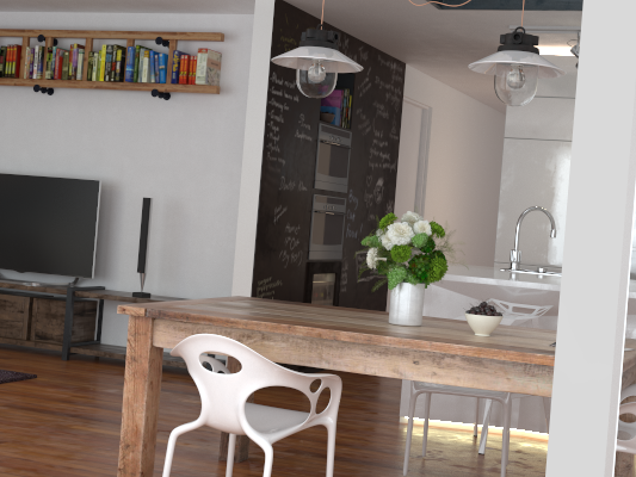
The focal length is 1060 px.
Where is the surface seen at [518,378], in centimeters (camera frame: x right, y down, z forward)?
(67, 47, 351)

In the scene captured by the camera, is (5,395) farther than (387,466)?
Yes

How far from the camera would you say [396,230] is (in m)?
4.04

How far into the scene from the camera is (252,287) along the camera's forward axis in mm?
6777

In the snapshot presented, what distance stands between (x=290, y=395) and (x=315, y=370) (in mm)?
1066

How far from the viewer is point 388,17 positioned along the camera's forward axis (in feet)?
23.1

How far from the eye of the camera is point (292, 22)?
6.99 m

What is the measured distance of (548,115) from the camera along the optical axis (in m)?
7.52

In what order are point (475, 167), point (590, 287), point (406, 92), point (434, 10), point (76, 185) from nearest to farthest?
point (590, 287)
point (434, 10)
point (76, 185)
point (406, 92)
point (475, 167)

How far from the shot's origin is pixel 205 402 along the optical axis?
3.64 meters

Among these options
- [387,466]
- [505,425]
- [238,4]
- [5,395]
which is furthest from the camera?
[238,4]

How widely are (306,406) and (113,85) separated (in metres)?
2.84

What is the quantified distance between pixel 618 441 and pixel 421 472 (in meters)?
1.35

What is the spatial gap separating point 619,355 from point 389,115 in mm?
7244

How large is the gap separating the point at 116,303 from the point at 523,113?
3.26 metres

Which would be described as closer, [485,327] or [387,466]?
[485,327]

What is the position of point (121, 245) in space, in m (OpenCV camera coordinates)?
(-1.42, 0.05, 7.83)

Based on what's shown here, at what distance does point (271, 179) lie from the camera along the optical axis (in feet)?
22.6

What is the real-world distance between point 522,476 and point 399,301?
1.35 metres

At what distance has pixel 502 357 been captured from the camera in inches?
137

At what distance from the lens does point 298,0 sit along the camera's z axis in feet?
22.3

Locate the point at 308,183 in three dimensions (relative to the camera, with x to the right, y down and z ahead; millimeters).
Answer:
(-63, -387, 7404)

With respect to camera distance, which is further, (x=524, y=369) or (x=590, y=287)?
(x=524, y=369)
